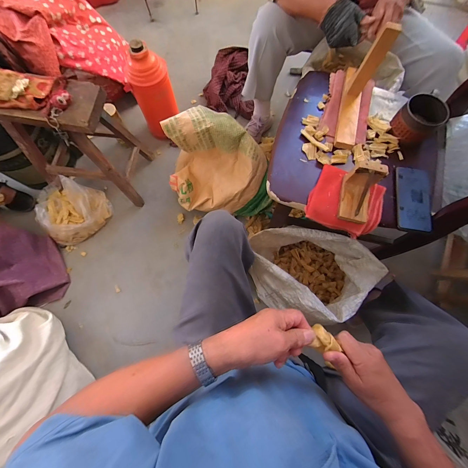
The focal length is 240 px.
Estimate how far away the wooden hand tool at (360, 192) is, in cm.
50.9
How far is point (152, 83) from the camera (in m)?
0.870
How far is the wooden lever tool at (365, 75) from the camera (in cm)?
54.5
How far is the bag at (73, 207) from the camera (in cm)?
95.4
